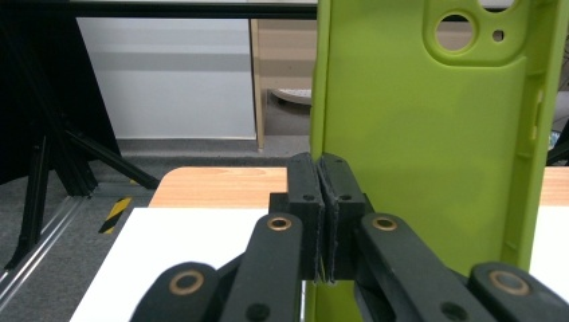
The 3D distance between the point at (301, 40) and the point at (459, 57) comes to 115.3 centimeters.
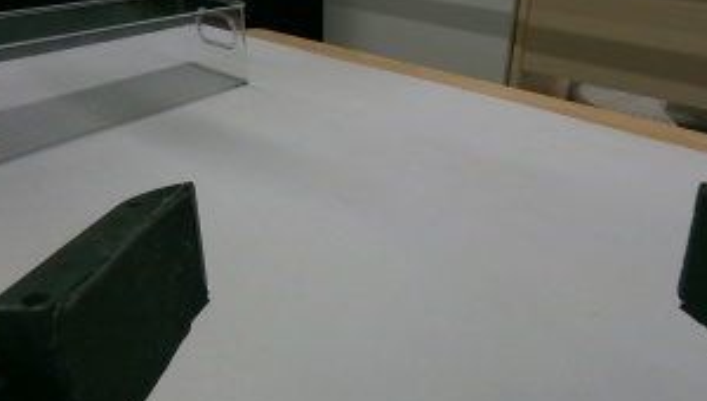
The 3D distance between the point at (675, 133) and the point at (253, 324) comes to 40.6 centimeters.
